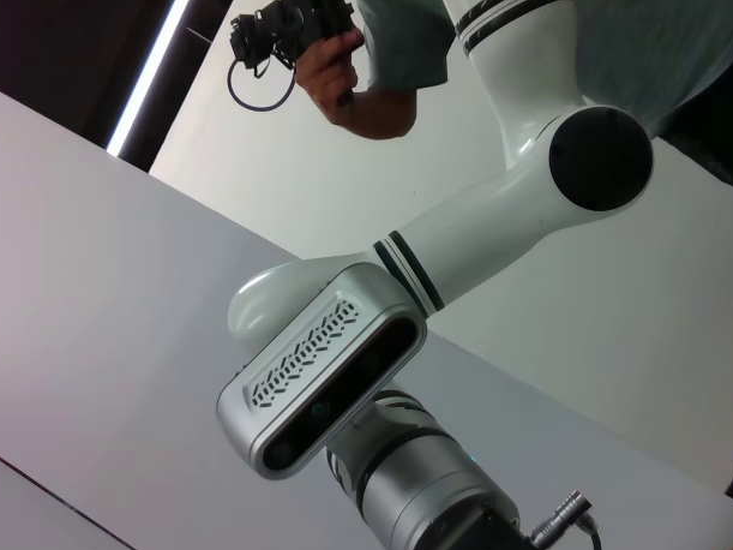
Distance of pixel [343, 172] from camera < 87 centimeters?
no

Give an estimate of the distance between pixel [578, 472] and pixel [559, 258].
1050 millimeters

